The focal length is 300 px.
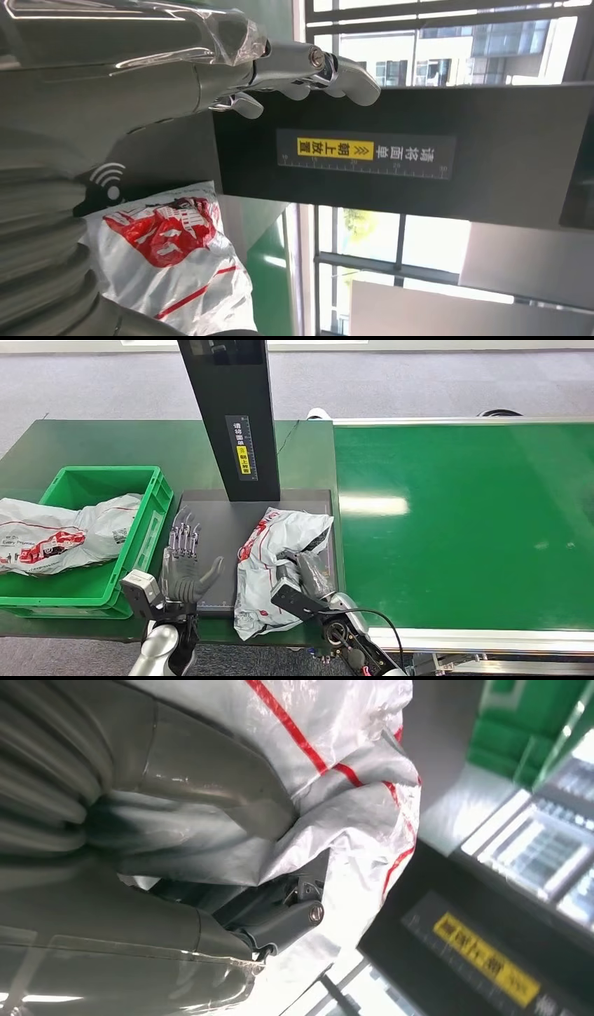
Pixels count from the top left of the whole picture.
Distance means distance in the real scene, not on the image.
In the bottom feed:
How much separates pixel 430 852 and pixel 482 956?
115mm

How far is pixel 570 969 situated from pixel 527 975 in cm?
3.3

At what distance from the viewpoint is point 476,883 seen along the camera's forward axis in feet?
1.010

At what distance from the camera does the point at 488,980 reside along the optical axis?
0.864ft

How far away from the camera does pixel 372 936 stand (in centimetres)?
30.7

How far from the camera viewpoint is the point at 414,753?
0.306 m

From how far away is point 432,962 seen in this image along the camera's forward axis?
28.2 centimetres

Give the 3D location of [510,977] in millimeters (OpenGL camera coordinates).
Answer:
(188, -109, -260)

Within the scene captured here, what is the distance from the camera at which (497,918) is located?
0.286 meters

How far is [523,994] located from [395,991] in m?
0.104

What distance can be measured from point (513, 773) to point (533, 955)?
0.251 metres

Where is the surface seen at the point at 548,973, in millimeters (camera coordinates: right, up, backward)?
(216, -104, -255)

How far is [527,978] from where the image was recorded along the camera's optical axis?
257 millimetres

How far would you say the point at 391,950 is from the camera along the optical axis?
0.297 meters

